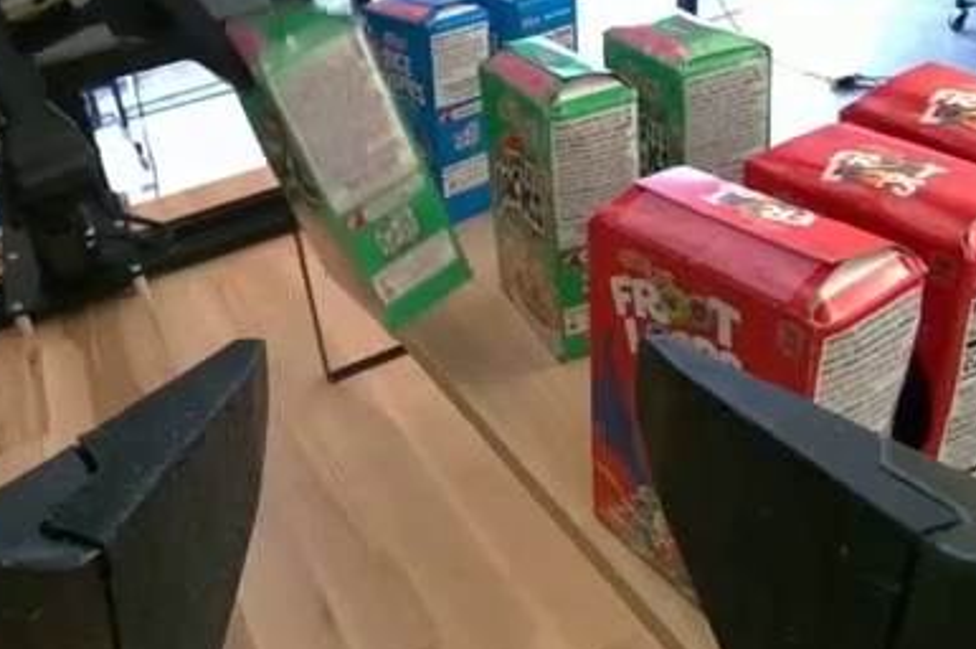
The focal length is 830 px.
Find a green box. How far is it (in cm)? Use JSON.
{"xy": [561, 110], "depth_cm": 31.3}
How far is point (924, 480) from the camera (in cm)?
6.6
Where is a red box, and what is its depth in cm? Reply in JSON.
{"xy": [731, 269], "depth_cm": 20.0}
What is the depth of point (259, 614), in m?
0.45
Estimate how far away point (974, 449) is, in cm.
22.9
